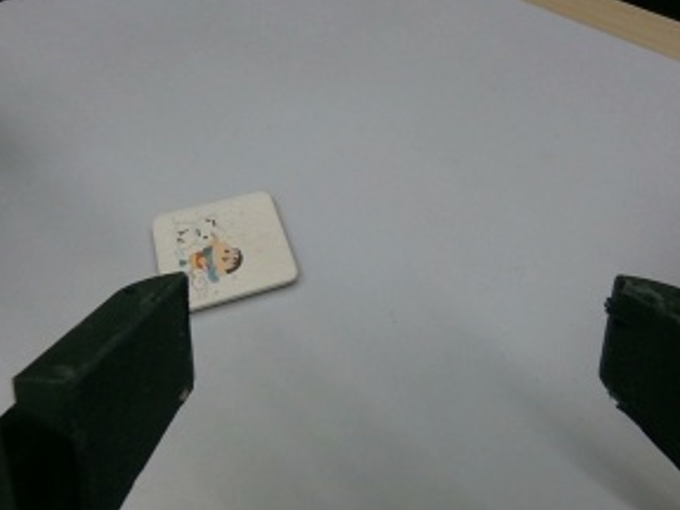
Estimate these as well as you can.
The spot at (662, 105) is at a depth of 11.8 inches.
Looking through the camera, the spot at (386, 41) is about 13.6 inches away.
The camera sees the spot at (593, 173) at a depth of 10.4 inches.
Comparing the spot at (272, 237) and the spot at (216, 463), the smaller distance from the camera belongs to the spot at (216, 463).
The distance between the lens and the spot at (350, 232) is 9.5 inches.
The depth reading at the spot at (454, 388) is 7.6 inches.
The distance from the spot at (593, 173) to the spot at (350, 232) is 5.2 inches.
